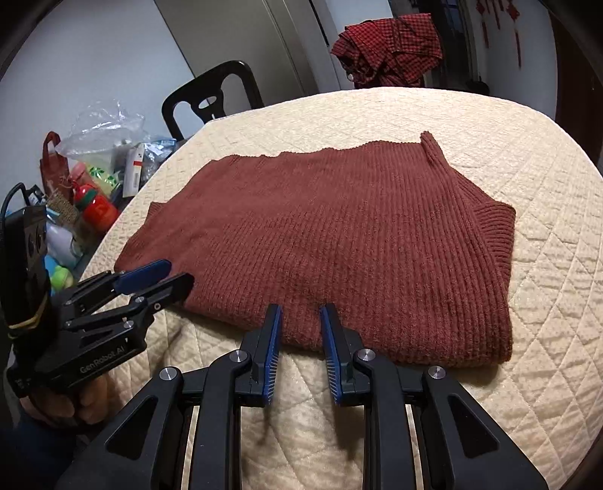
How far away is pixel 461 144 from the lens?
0.617 feet

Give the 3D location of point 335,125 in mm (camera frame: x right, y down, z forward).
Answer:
(53, -183, 291)

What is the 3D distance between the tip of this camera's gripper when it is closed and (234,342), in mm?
50

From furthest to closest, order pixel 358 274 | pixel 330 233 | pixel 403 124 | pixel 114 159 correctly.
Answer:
pixel 114 159, pixel 403 124, pixel 330 233, pixel 358 274

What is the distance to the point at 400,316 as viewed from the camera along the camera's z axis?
10.1 centimetres

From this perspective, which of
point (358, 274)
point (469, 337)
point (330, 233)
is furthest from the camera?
point (330, 233)

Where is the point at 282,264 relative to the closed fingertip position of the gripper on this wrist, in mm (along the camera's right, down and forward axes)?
(-11, -30, 10)

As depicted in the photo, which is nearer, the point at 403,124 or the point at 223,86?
the point at 403,124

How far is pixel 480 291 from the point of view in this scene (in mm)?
87

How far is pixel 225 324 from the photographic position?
0.497 feet

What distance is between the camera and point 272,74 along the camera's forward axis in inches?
31.36

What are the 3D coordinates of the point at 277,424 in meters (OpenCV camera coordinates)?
(-0.011, 0.093, 0.101)

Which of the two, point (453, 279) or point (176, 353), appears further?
point (176, 353)

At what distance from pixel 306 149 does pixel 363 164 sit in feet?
0.340

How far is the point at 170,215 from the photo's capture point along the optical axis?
0.237 m

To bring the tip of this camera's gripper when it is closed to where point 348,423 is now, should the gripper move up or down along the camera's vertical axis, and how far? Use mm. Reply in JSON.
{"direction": "down", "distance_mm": 49}

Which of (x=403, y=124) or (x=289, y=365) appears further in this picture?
(x=403, y=124)

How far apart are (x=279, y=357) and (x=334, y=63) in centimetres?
144.6

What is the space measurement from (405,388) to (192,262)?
16.6 centimetres

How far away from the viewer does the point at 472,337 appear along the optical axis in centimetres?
8.0

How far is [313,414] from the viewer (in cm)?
10.1

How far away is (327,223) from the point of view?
14.9cm

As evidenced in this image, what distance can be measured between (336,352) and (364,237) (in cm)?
7.5

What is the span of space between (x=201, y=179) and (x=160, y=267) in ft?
0.461

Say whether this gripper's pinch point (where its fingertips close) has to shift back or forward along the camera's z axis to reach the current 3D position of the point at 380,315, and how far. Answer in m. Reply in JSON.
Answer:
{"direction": "back", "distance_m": 0.023}

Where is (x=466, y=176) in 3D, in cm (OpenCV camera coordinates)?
(15.0, -7.0, 16.0)

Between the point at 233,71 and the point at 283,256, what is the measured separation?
75.9 cm
